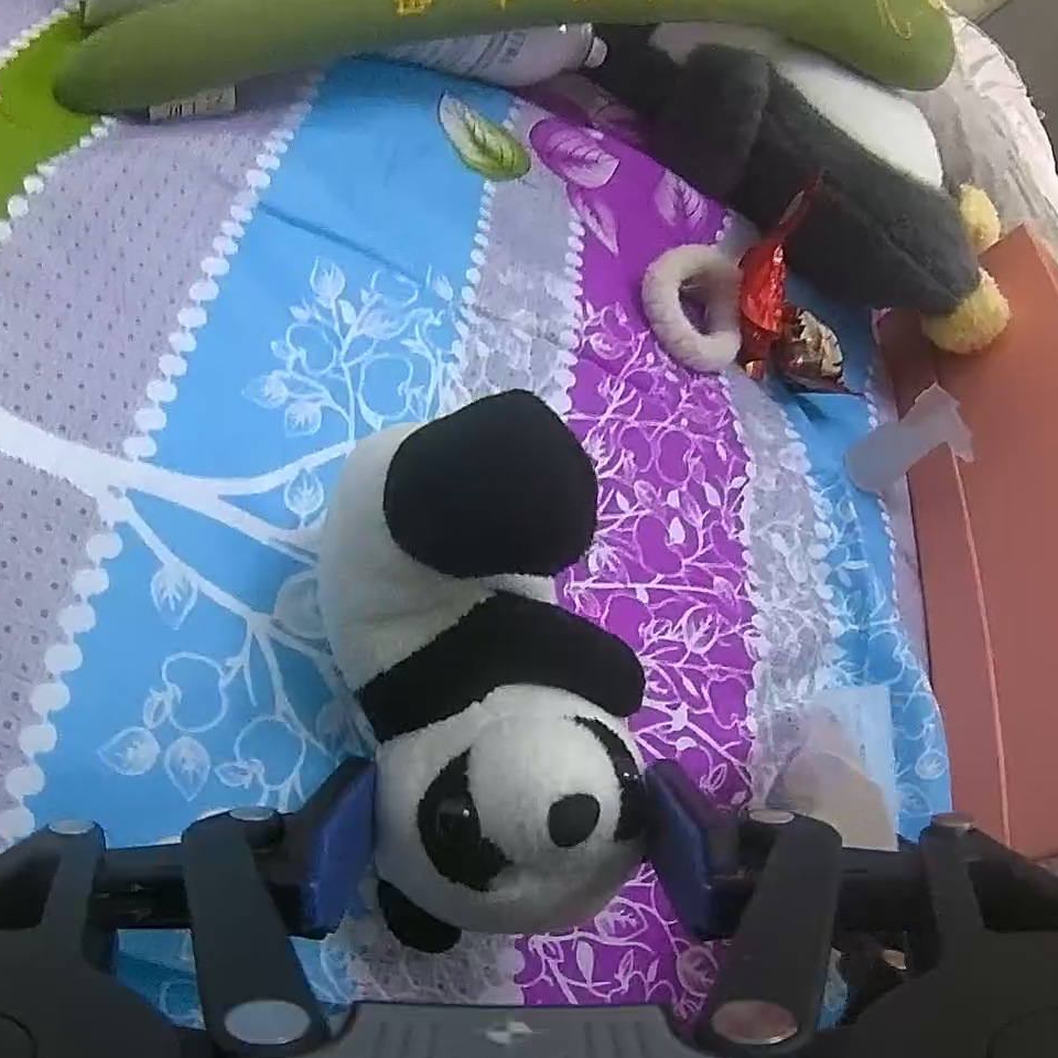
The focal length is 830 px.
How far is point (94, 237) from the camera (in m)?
0.189
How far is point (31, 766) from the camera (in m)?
0.144
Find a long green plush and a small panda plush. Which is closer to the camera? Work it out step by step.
Long green plush: pixel (848, 0), depth ≈ 30.6 cm
Small panda plush: pixel (493, 695), depth ≈ 14.4 cm
Comparison: 14.4 < 30.6
Answer: small panda plush
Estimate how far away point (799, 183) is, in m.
0.340
